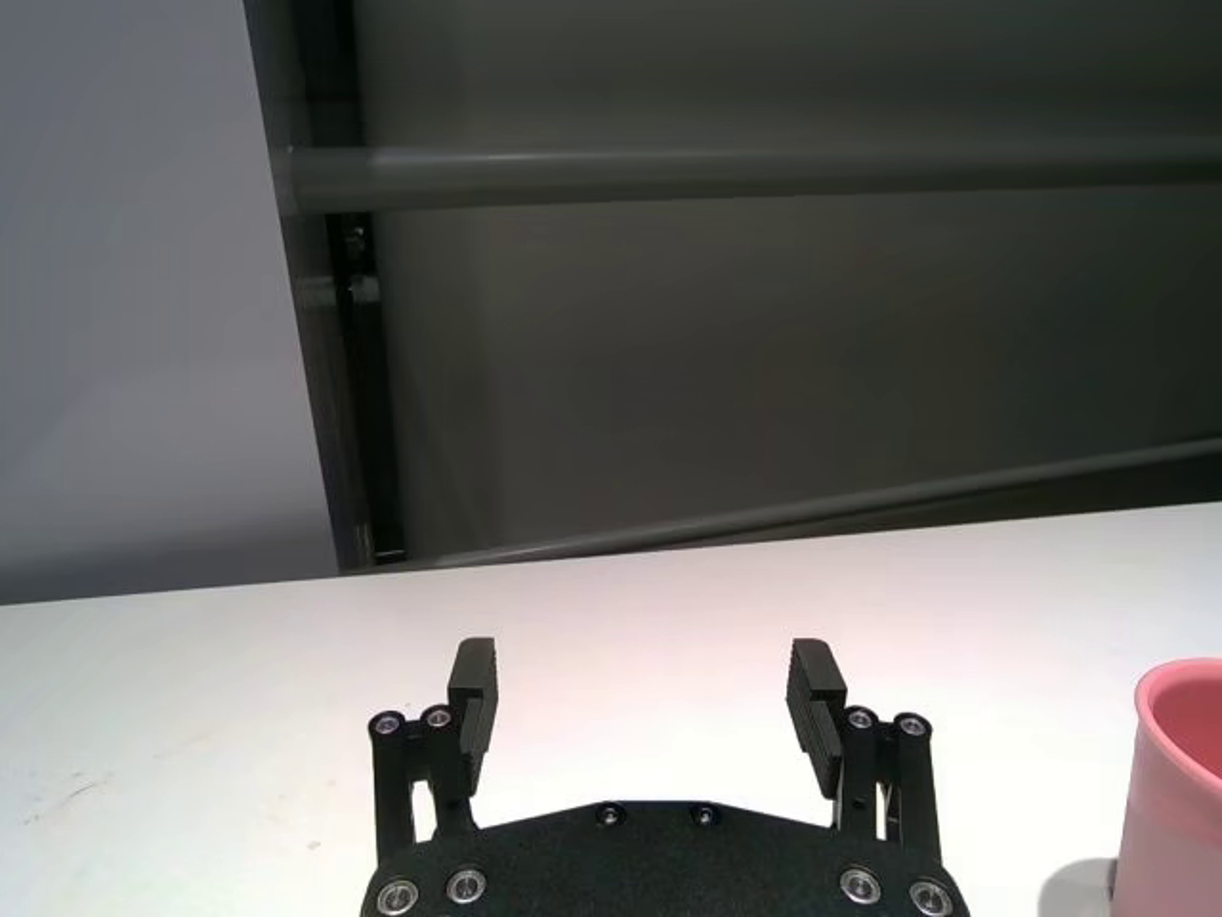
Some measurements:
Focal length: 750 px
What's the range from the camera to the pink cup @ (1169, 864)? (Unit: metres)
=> 0.186
